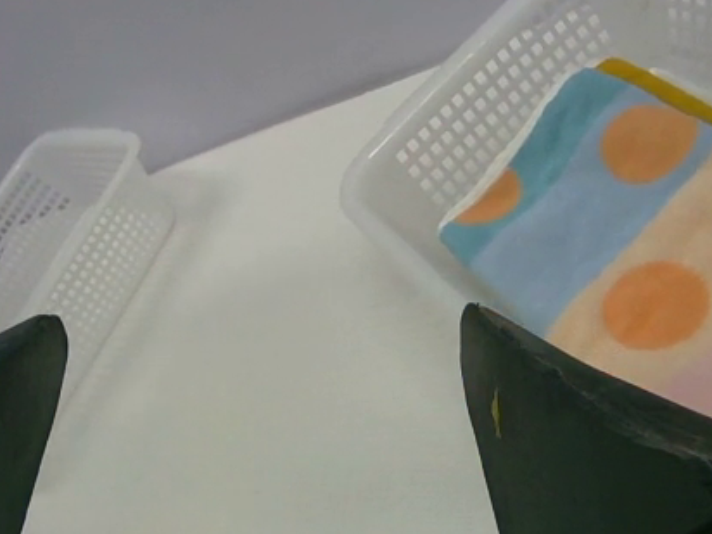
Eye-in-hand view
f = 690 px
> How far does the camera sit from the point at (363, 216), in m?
Looks like 0.419 m.
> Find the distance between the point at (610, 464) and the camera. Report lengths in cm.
The point at (610, 464) sits about 8.6 cm away.
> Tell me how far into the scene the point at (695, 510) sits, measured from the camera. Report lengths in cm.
The depth is 6.9 cm.
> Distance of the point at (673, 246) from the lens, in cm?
Depth: 33.3 cm.
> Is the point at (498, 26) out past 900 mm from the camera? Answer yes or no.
No
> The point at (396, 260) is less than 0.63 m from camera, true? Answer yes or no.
Yes
